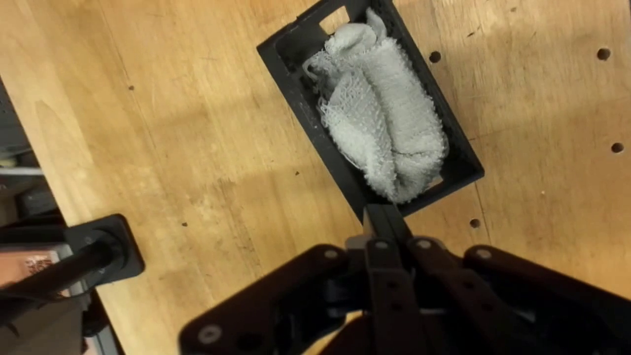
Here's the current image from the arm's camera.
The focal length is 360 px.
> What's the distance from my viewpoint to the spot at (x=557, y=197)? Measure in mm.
331 mm
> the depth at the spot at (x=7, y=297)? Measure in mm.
306 mm
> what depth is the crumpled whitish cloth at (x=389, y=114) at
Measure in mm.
242 mm
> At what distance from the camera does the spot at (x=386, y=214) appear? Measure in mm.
157 mm
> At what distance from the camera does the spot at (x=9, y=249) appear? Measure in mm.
924 mm
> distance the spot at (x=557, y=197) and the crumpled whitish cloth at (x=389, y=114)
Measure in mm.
203 mm
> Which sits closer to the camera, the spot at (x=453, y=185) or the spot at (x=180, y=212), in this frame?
The spot at (x=453, y=185)
